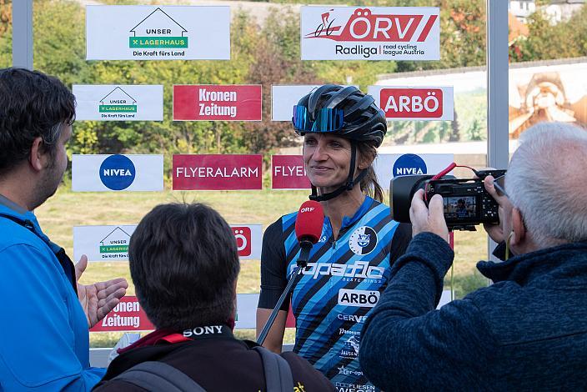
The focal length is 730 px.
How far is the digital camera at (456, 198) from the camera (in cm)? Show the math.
Edge pixels: (389, 191), (503, 184)
Real size ≈ 31.8 cm
Apparent size = √((503 - 389)² + (191 - 184)²) = 114 px
Depth = focal length · real size / apparent size = 730 · 31.8 / 114 = 203.6 cm
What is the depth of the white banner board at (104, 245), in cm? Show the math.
Edge pixels: (72, 228), (136, 227)
Real size ≈ 38.8 cm
Apparent size = √((136 - 72)² + (228 - 227)²) = 64 px
Depth = focal length · real size / apparent size = 730 · 38.8 / 64 = 442.6 cm
